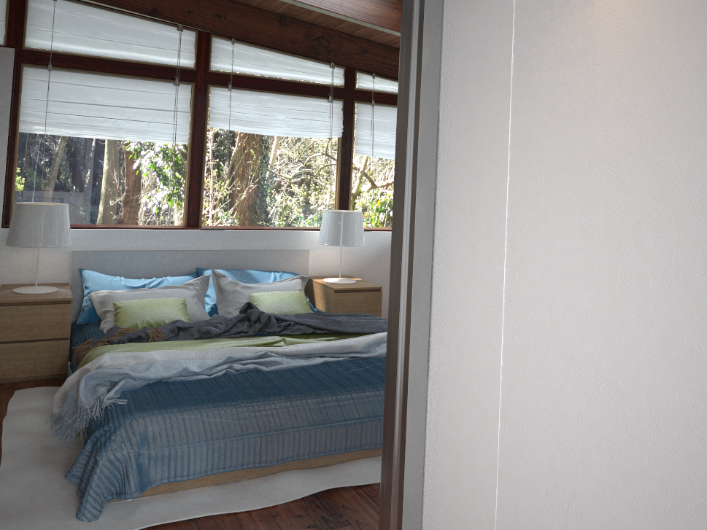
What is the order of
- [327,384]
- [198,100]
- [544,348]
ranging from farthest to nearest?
[198,100] > [327,384] > [544,348]

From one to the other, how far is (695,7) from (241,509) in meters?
2.54

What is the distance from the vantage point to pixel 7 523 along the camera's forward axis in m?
2.59

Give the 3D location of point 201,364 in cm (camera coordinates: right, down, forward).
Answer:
(-80, 51, 350)

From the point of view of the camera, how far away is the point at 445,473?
4.44ft

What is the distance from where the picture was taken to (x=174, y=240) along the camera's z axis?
16.7 feet

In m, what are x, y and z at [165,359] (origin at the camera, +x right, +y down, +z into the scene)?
(-0.99, 0.49, 3.51)

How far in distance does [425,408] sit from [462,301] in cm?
26

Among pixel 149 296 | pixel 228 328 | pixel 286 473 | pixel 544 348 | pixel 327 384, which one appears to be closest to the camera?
pixel 544 348

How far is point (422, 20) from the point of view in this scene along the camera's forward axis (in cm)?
128

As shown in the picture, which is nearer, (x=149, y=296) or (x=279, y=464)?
(x=279, y=464)

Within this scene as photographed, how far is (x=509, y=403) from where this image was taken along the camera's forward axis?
46.0 inches

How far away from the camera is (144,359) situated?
136 inches

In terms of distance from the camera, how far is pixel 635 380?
3.03ft

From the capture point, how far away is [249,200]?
546 centimetres

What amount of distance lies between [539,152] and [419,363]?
532mm

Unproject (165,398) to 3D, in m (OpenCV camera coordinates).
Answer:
(-0.87, 0.61, 3.13)

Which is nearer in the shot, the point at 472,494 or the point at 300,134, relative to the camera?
the point at 472,494

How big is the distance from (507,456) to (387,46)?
17.3 feet

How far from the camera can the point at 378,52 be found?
230 inches

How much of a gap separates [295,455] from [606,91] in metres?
2.52

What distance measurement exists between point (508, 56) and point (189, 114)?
14.3 feet

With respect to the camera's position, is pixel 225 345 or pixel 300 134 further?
pixel 300 134
